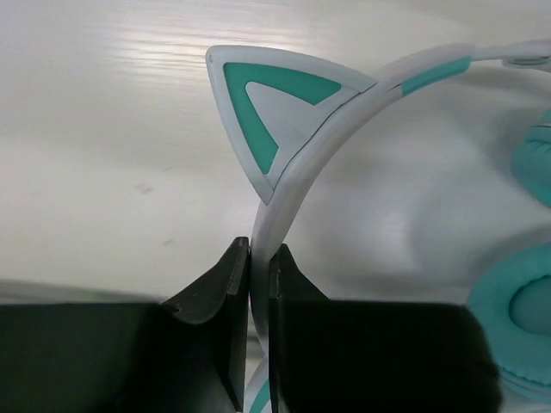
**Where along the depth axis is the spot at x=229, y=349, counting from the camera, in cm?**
8.3 centimetres

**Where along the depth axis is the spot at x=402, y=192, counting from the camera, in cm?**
20.6 centimetres

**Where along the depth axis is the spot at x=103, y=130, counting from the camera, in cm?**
20.8 centimetres

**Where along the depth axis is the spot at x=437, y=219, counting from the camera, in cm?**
21.0 centimetres

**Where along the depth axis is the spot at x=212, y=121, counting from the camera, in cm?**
20.1 centimetres

